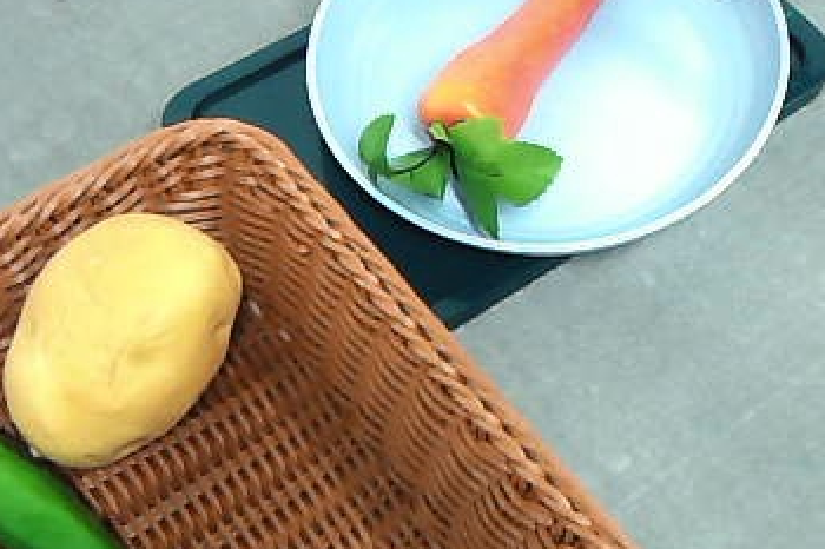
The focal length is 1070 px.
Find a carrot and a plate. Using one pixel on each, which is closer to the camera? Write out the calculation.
Carrot: at (491, 81), depth ≈ 43.1 cm
Plate: at (663, 100), depth ≈ 47.9 cm
Compare the depths: 43.1 < 47.9
Closer: carrot
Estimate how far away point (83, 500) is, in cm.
37.7
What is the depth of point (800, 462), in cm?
40.2
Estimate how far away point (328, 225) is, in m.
0.372
